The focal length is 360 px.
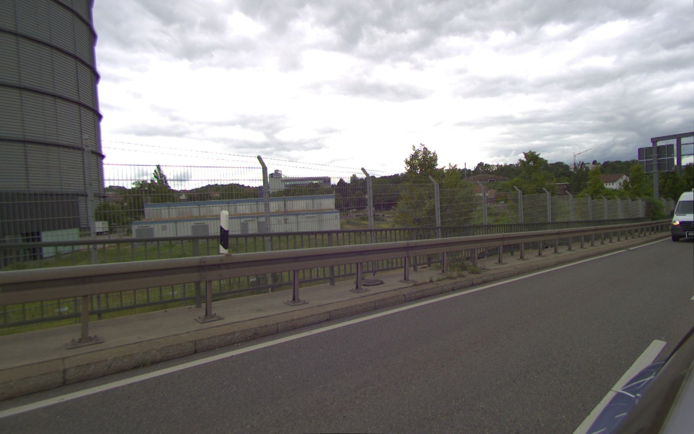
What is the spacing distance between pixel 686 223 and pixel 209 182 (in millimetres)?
23082

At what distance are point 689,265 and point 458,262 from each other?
22.8 ft

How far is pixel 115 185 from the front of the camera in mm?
4788

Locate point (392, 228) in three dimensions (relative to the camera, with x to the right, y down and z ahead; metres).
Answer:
(1.09, 0.32, 7.86)

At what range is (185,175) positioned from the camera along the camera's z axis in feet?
17.5

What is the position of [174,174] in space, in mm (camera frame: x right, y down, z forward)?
(-2462, -538, 5269)

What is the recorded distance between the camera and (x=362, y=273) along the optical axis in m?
24.7

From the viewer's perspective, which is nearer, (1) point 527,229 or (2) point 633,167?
(1) point 527,229

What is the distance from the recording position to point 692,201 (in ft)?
64.2

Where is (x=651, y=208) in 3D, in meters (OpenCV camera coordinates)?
(21.13, -0.29, 24.50)

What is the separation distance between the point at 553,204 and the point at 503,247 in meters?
4.61

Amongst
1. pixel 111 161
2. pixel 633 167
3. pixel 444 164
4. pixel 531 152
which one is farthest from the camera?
pixel 633 167

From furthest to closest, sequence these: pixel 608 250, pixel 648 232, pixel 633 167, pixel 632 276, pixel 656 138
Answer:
pixel 656 138 → pixel 633 167 → pixel 648 232 → pixel 608 250 → pixel 632 276

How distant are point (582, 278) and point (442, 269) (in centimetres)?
317

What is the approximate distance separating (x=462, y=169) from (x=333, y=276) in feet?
43.4

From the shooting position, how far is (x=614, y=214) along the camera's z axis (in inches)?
838

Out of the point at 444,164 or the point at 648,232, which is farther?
the point at 648,232

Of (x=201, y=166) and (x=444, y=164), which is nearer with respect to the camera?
(x=201, y=166)

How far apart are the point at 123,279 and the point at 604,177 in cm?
3479

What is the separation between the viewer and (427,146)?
39.8 feet

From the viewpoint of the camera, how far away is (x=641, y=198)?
2315 cm

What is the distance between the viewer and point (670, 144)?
2822cm

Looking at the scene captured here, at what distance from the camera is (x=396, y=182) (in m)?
8.37
